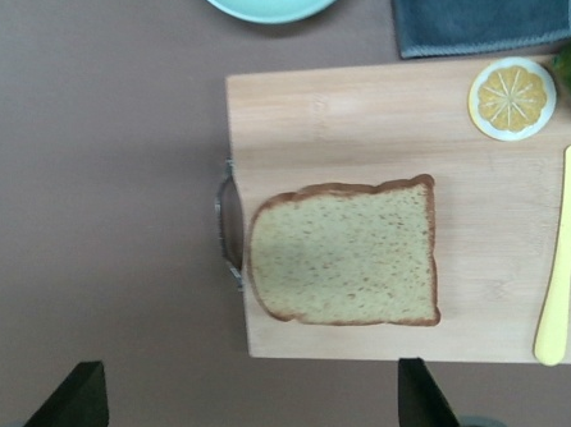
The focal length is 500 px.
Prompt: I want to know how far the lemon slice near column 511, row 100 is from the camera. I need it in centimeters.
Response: 34.6 centimeters, roughly.

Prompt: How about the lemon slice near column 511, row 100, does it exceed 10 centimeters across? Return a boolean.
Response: false

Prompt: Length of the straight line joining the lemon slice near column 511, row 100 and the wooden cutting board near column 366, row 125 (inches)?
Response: Roughly 4.0 inches.

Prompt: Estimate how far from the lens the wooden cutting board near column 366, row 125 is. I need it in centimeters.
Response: It's 36.8 centimeters away.

